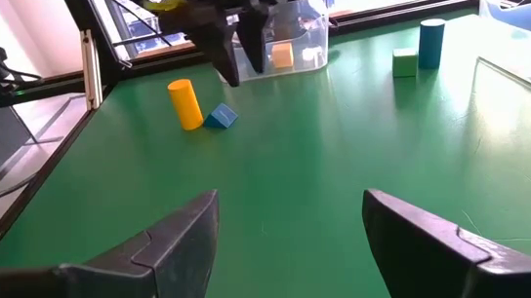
[request] A sideways reach starts at the blue block seen at (221, 119) and ends at the small green block seen at (405, 55). Which image direction is that, right or left?
[reply] right
[request] Placing cropped thumbnails of the blue cylinder seen at (432, 25) and the blue block seen at (221, 119) side by side in their original left-to-right order, which would be at the left end, the blue block seen at (221, 119) or the blue cylinder seen at (432, 25)?
[reply] the blue block
[request] If an outpainting tool extended the scene outward past the small green block seen at (405, 55), away from the orange block seen at (281, 49), which border would grow, right or left?
[reply] right
[request] If rows were numbered upward starting from the bottom edge, which of the blue block seen at (221, 119) or the small green block seen at (405, 55) would be in a lower-numbered row?
[reply] the blue block
[request] If the blue cylinder seen at (432, 25) slid a bit leftward in the camera's view, would the room between it and the gripper become smaller or larger?
[reply] smaller
